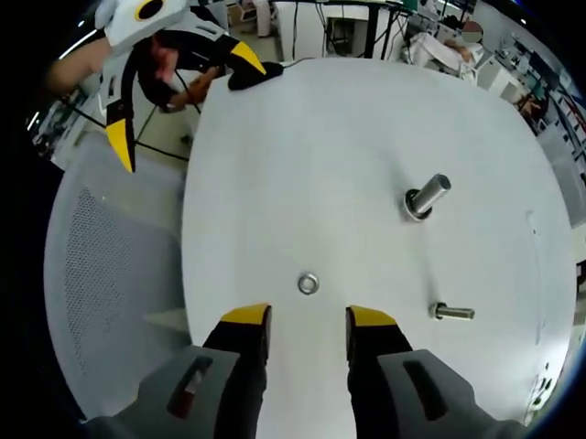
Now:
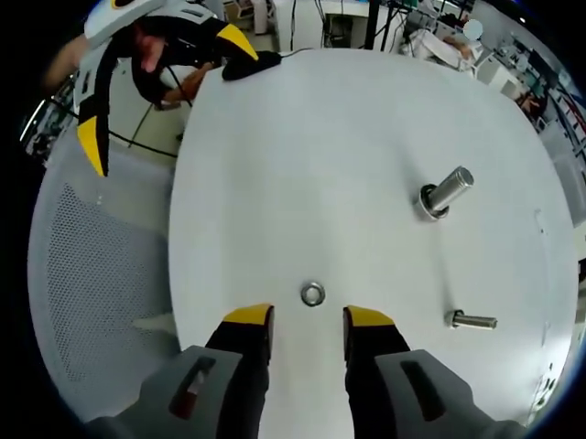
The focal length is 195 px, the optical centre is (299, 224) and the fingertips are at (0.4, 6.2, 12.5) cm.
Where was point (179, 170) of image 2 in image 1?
[189, 175]
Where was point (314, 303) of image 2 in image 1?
[309, 291]
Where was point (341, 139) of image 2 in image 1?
[336, 147]
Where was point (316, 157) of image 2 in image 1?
[313, 164]
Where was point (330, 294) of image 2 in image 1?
[323, 285]
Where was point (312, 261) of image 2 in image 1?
[308, 256]
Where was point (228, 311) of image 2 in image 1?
[226, 311]
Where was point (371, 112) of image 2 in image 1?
[365, 121]
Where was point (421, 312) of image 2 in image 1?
[406, 305]
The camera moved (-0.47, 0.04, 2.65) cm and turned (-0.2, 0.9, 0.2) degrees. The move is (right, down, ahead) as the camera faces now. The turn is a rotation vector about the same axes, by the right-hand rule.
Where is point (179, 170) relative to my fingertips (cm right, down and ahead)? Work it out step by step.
Match in image 1: (189, 175)
Lens distortion: too large to triangulate
Depth by eye ≈ 19.4 cm
Right of the camera ≈ -14.4 cm
Down from the camera ≈ -6.4 cm
Offset = (right, down, depth) - fingertips = (-14.4, -6.4, 19.4) - (0.4, 6.2, 12.5) = (-14.8, -12.6, 6.9) cm
Between the fingers? no
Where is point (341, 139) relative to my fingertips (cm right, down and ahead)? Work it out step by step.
Match in image 1: (336, 147)
Lens distortion: small
Without the rotation = (336, 147) rotated by (0.2, -0.9, -0.2) degrees = (333, 146)
Parallax in x = 333 - 341 = -8 px, too small to triangulate
Depth by eye ≈ 19.1 cm
Right of the camera ≈ 4.5 cm
Down from the camera ≈ -9.0 cm
Offset = (right, down, depth) - fingertips = (4.5, -9.0, 19.1) - (0.4, 6.2, 12.5) = (4.1, -15.2, 6.6) cm
Between the fingers? no
